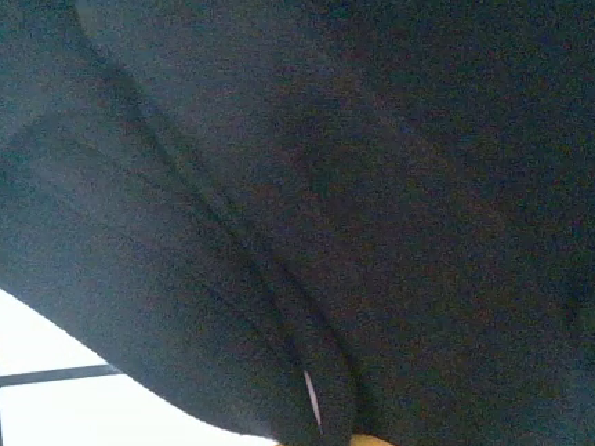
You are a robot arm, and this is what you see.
Along the viewing direction, how far away is the spot at pixel 322,391? Measure in centimetres. Just the number.
Answer:
8.8
What is the direct line distance between the spot at pixel 105,406 and the spot at pixel 76,370? Measure in centimetres. Just the number.
Answer:
1.3
Give the depth of the spot at pixel 76,370 relative to the camera. Measure in centimetres. Just the number.
Answer:
15.2
30 centimeters: is the spot at pixel 105,406 farther than that from the camera? Reply YES or NO.
Answer:
NO
Where along the depth axis is the spot at pixel 104,366, counting from the camera? Measure in centimetres. Just the number.
Answer:
15.3
